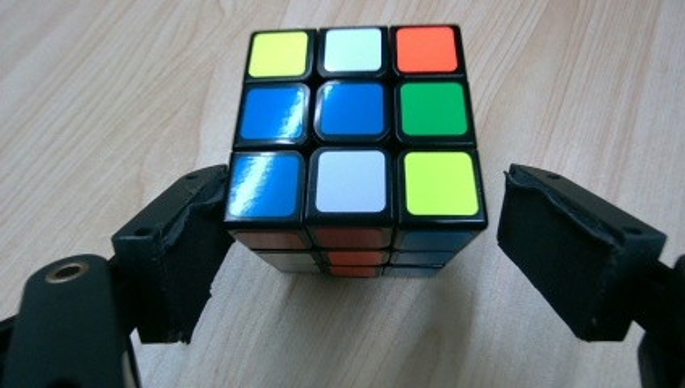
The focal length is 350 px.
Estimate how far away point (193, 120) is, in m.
0.155
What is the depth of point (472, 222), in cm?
6.7
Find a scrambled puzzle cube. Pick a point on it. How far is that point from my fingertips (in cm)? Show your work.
Where the fingertips would meet: pixel (373, 200), depth ≈ 11.2 cm
Scrambled puzzle cube: pixel (356, 202), depth ≈ 6.9 cm
Forward = object depth - fingertip depth = 6.9 - 11.2 = -4.3 cm
Right of the fingertips ≈ -0.7 cm
Down from the fingertips ≈ 0.0 cm
Straight-line distance = sqrt(forward^2 + right^2 + down^2) = sqrt((-4.3)^2 + (-0.7)^2 + 0.0^2) = 4.4 cm
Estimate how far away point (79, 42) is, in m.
0.179
